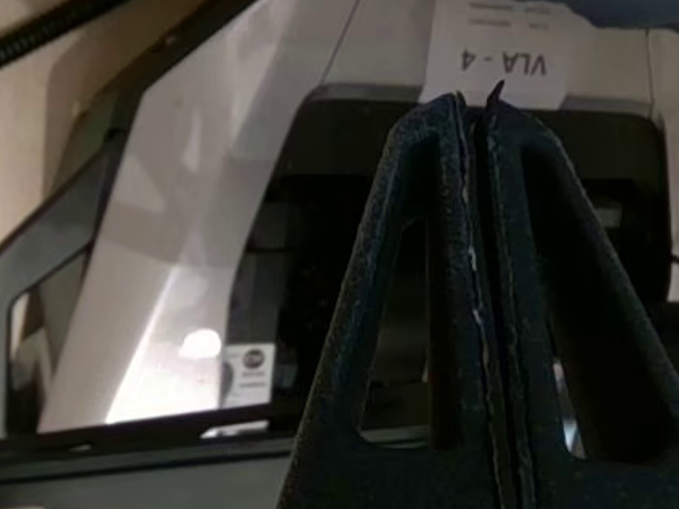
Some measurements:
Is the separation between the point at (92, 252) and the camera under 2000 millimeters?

Yes.

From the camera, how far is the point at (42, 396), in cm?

Estimated at 67.5 centimeters.

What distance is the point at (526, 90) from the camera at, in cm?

The point at (526, 90) sits about 74.1 centimeters away.

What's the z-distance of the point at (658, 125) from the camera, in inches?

Depth: 29.4 inches.

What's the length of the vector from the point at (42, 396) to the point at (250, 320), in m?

Roughly 0.141 meters.

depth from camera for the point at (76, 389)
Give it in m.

It's 0.656 meters away.

